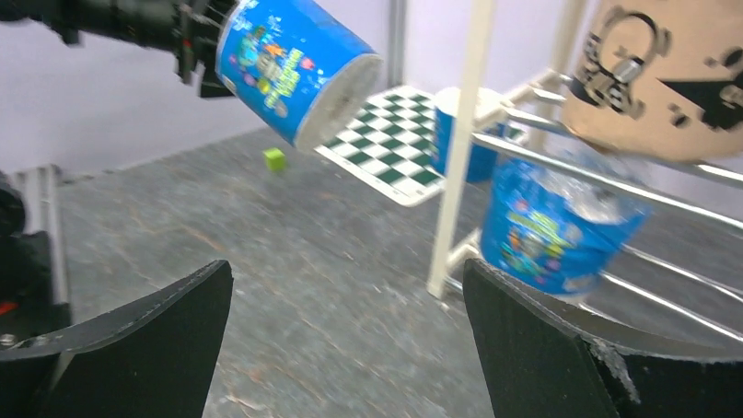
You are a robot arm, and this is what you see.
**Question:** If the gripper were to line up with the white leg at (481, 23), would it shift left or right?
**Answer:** Right

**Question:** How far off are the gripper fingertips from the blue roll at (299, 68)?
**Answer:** Around 21.3 cm

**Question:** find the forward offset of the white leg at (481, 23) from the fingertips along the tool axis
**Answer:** Around 17.7 cm

